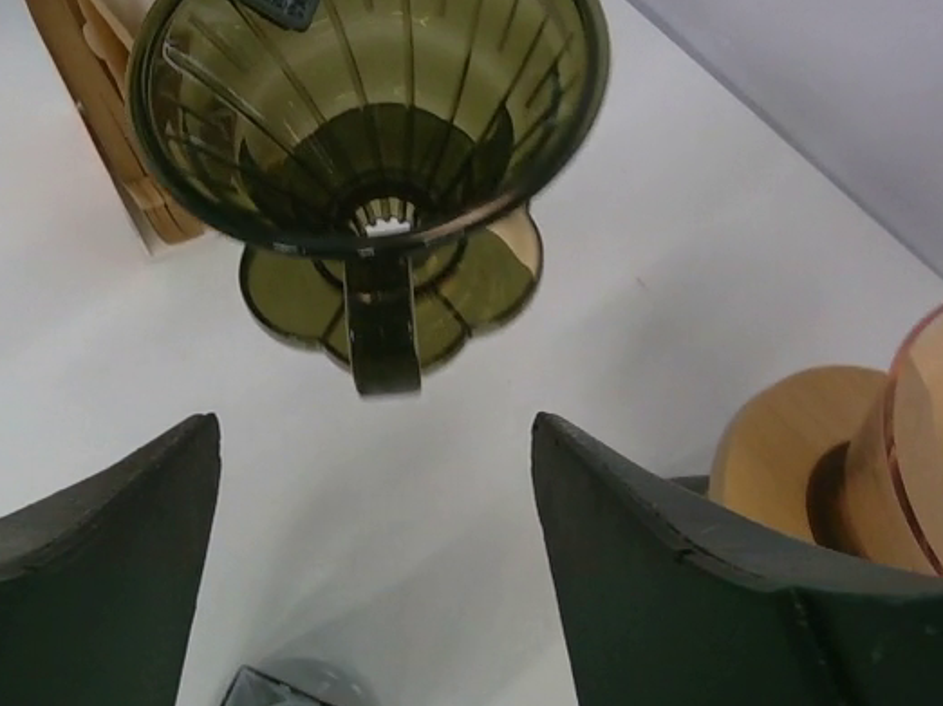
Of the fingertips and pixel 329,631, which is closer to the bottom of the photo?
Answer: pixel 329,631
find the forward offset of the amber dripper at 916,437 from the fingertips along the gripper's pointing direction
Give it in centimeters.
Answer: 1.5
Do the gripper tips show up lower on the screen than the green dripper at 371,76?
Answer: yes
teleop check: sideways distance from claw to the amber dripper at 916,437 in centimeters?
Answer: 13.9 right
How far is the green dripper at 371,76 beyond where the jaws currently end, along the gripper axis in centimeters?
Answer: 10.3
